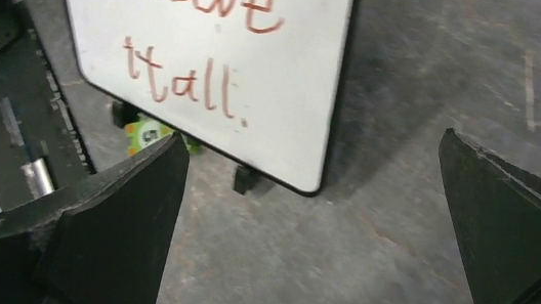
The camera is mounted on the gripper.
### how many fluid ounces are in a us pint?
16 fluid ounces

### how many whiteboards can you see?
just one

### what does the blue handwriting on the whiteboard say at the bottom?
the writing's actually reddish-brown, and it looks like "ttall."

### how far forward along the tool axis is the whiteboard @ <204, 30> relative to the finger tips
17.6 centimetres

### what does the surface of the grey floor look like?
it's a mottled grey with lighter and darker patches.

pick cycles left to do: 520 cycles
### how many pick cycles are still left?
520 cycles

